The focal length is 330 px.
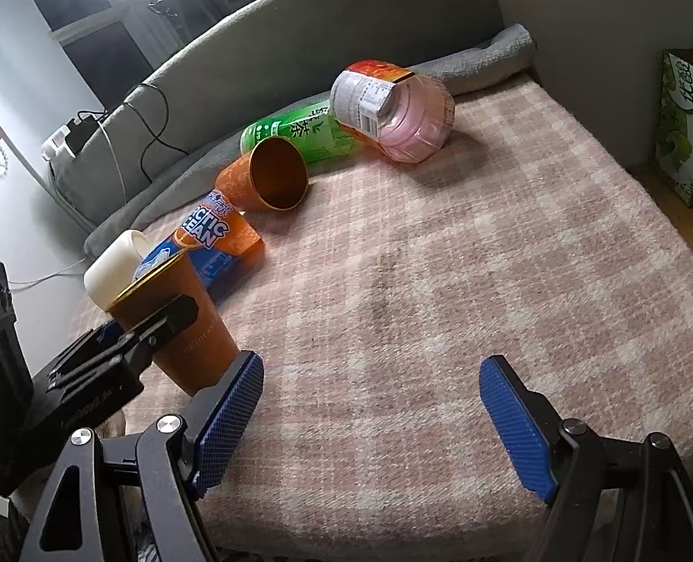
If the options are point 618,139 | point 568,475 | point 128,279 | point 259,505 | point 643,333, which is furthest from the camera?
point 618,139

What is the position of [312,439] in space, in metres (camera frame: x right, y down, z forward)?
(-0.020, 0.089, 0.172)

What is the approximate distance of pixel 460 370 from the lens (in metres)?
0.16

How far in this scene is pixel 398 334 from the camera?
187 millimetres

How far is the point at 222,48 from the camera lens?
1.071ft

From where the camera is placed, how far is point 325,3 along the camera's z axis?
11.21 inches

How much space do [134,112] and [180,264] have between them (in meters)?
0.39

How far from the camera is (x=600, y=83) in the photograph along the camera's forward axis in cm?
31.3

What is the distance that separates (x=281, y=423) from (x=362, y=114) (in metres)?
0.23

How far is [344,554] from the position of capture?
129mm

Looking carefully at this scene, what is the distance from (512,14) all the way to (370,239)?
1.130 feet

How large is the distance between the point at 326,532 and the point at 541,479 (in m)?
0.13

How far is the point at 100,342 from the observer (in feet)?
0.62

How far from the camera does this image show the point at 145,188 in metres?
0.51

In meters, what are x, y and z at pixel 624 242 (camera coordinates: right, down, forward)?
(0.162, -0.022, 0.144)

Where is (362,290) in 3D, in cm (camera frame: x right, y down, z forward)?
(1.0, 0.6, 21.7)

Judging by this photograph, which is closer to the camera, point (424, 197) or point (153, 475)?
point (153, 475)

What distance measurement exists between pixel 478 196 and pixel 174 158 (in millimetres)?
460

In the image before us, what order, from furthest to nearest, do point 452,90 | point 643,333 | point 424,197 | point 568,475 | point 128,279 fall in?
1. point 128,279
2. point 452,90
3. point 424,197
4. point 643,333
5. point 568,475

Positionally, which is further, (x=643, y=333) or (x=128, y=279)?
(x=128, y=279)

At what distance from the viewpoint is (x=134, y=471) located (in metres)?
0.06

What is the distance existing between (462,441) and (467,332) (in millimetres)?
59

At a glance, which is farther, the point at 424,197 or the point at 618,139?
the point at 618,139
